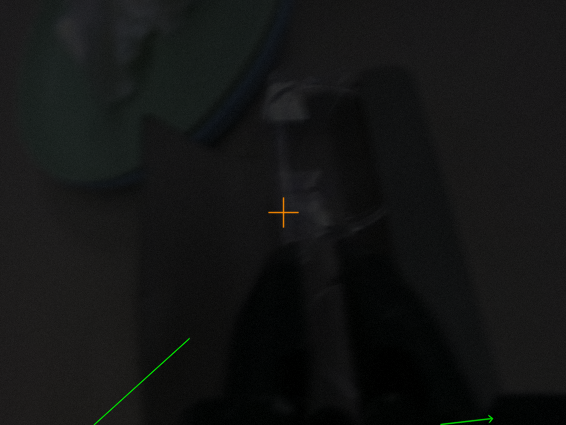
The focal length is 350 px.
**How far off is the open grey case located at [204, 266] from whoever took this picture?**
0.125 m

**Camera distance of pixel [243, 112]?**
0.168 m

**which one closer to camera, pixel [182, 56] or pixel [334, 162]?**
Pixel [334, 162]

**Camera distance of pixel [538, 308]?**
0.110 m

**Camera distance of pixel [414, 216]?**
0.106 m

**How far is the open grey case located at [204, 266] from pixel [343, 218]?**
0.053 m

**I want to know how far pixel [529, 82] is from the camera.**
0.125 m

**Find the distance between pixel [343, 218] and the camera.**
0.124 m

